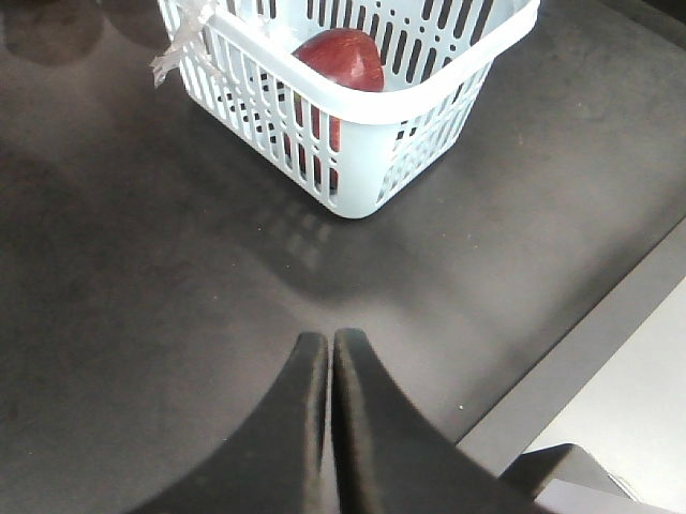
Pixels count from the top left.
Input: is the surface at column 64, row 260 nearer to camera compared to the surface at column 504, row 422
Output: No
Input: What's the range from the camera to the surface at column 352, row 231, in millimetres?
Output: 425
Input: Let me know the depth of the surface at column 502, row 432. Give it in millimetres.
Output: 336
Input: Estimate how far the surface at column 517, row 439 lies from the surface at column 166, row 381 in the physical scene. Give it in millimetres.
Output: 226
